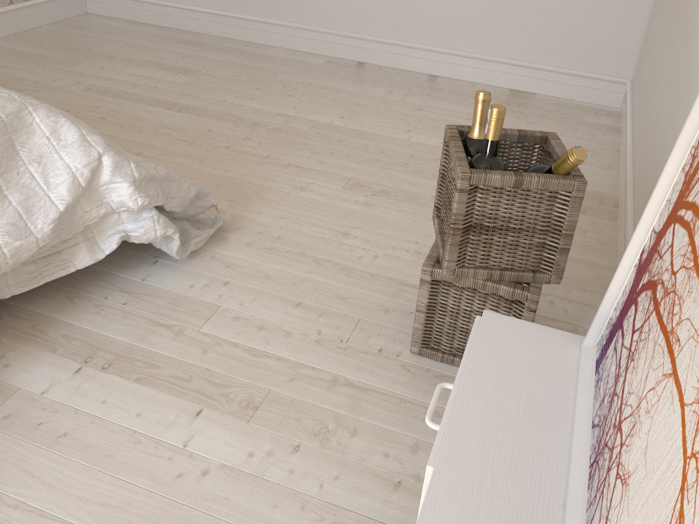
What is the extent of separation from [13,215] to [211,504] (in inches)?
31.9

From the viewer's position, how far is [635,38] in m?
3.21

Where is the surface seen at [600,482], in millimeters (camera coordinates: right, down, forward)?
(276, 241, 767)

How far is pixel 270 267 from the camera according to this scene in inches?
79.0

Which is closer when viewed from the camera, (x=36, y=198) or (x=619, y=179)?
(x=36, y=198)

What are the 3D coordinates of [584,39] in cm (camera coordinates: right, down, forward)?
(118, -112, 329)

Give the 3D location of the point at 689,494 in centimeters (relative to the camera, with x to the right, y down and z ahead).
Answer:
(25, 17, 51)

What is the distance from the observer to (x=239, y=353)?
5.56ft

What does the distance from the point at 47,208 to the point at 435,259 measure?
944 millimetres

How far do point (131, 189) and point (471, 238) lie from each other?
0.89 metres

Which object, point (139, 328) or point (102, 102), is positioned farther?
point (102, 102)

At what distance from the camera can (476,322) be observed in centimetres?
115

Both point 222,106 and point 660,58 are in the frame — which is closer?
point 660,58

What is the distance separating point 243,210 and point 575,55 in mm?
2054

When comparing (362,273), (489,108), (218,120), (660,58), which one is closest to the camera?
(489,108)

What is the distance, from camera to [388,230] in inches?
87.8

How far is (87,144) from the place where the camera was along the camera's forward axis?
1.70 m

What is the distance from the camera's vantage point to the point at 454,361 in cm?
170

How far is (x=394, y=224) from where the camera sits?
7.44 feet

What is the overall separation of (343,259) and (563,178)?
824 millimetres

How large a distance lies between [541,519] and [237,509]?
69 centimetres

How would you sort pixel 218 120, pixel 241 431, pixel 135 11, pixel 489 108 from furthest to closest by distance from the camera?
pixel 135 11, pixel 218 120, pixel 241 431, pixel 489 108

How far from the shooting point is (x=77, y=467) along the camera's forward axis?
139 centimetres
